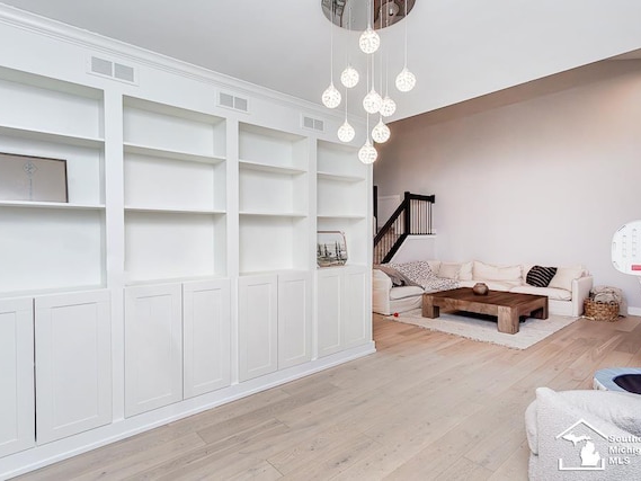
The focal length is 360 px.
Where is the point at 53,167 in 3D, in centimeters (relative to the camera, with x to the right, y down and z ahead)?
(-177, -49, 243)

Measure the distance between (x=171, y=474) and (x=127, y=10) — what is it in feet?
8.70

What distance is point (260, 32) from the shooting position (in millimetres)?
2311

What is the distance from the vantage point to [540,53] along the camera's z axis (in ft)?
8.27

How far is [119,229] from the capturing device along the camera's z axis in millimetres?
2465

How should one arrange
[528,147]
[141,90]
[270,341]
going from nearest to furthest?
[141,90], [270,341], [528,147]

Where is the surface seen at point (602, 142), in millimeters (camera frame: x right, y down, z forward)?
(4656, -1619, 5822)

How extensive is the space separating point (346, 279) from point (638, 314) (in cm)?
507

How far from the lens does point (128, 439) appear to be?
2.42m

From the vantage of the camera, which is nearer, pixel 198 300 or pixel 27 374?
pixel 27 374

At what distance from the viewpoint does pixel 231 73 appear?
9.40 feet

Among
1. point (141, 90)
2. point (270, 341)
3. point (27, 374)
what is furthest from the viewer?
point (270, 341)

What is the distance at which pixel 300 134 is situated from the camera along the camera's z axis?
3445mm

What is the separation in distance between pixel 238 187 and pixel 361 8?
1.61 metres

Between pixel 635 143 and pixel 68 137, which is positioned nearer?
pixel 68 137

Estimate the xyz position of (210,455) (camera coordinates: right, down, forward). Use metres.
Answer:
(-0.67, 1.32, 2.21)

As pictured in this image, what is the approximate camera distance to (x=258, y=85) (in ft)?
10.1

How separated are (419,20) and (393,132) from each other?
701 cm

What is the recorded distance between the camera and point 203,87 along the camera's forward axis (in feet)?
9.33

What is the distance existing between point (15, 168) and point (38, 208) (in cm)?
28

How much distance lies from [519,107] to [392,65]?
5301 millimetres

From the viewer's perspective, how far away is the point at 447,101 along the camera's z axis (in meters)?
3.41

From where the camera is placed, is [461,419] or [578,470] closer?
[578,470]
